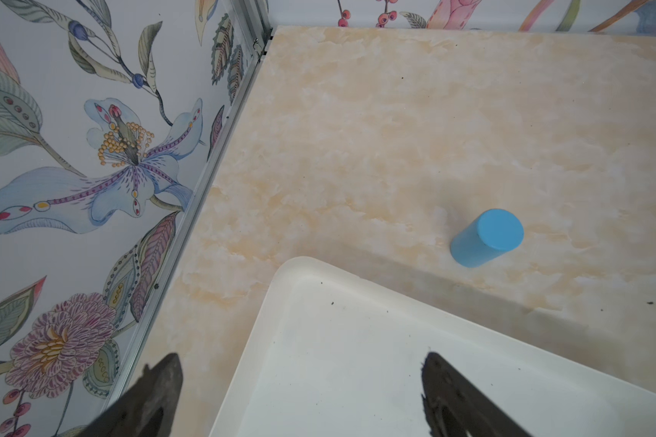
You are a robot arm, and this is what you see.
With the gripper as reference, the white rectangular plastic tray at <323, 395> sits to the right.
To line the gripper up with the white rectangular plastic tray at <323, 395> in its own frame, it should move 1.7cm right and 12.8cm down.
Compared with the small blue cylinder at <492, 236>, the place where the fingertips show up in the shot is lower.
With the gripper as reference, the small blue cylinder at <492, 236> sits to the right.
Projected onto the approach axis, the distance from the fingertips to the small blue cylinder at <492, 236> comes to 9.4cm.
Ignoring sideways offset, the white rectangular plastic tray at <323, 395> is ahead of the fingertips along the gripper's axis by 6.8cm.
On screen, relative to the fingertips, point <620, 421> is lower.
